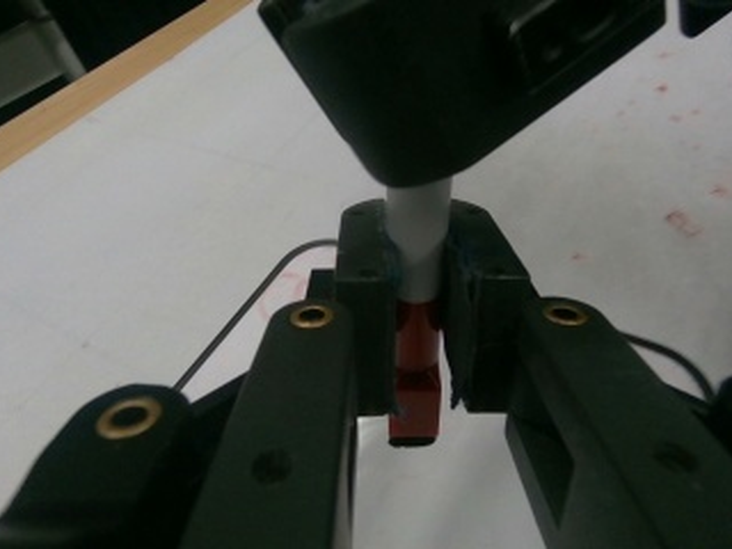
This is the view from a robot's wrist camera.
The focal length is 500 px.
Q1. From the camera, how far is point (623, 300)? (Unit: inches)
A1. 6.9 in

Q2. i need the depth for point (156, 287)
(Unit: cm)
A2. 21.6 cm

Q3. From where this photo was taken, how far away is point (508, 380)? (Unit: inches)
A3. 3.1 in

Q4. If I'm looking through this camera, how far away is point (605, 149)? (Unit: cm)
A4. 23.2 cm

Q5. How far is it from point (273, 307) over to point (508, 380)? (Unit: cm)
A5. 12.8 cm

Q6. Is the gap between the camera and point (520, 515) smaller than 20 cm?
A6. yep

